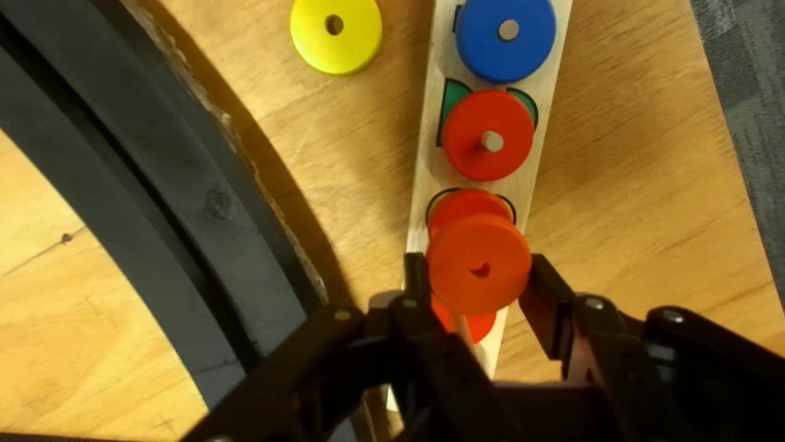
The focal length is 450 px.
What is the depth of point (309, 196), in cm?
21.4
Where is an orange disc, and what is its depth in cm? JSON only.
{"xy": [479, 246], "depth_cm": 15.6}
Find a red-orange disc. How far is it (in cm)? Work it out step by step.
Location: (471, 162)
Edge pixels: (480, 181), (495, 90)
Apparent size = √((495 − 480)² + (181 − 90)²) = 92 px
Actual size ≈ 3.6 cm
Depth = focal length × actual size / apparent size = 450 × 3.6 / 92 = 17.6 cm
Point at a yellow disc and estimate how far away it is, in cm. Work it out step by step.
Location: (335, 36)
Edge pixels: (291, 38), (381, 38)
Apparent size = 381 − 291 = 90 px
Actual size ≈ 3.6 cm
Depth = focal length × actual size / apparent size = 450 × 3.6 / 90 = 18.0 cm
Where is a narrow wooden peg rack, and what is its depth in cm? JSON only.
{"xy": [429, 169], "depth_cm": 19.7}
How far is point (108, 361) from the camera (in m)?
0.24
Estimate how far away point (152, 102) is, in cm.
16.2
